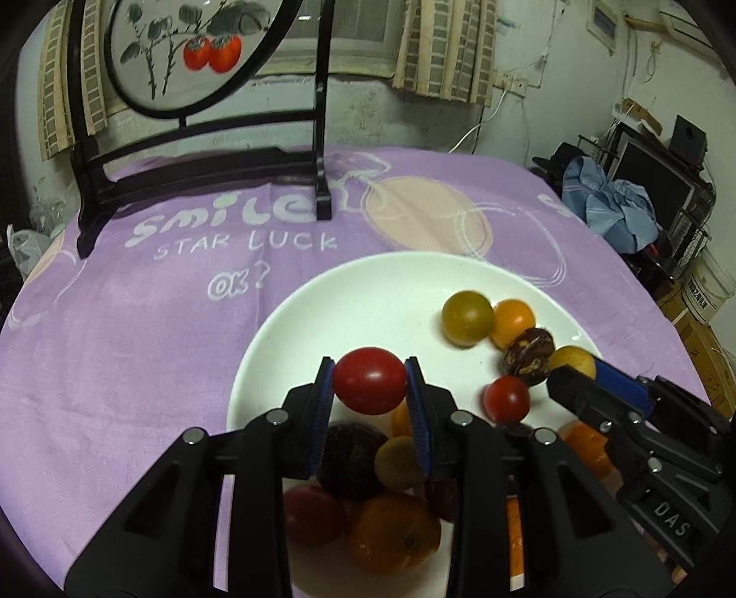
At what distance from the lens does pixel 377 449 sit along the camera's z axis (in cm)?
11.9

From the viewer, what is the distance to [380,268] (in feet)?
0.682

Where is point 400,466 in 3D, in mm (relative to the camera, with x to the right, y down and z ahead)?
(13, 71, 99)

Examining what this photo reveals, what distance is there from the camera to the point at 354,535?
84 millimetres

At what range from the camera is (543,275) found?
261 millimetres

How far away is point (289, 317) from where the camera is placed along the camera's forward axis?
0.546 ft

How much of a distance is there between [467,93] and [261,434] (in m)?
0.955

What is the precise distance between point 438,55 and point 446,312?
0.749m

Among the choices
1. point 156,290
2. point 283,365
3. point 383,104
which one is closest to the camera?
point 283,365

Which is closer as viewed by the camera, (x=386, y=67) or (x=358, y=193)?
(x=358, y=193)

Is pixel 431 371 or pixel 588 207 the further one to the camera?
pixel 588 207

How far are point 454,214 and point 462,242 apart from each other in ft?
0.161

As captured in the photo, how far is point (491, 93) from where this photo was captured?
2.226 ft

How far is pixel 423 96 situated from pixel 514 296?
2.949 ft

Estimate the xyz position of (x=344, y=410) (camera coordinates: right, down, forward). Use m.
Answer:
(-0.014, 0.069, 0.154)

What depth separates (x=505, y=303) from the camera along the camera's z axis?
18.8 centimetres

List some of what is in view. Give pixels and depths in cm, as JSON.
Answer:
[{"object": "red tomato", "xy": [369, 385], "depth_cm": 10.4}]

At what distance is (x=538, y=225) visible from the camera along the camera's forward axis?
32.6cm
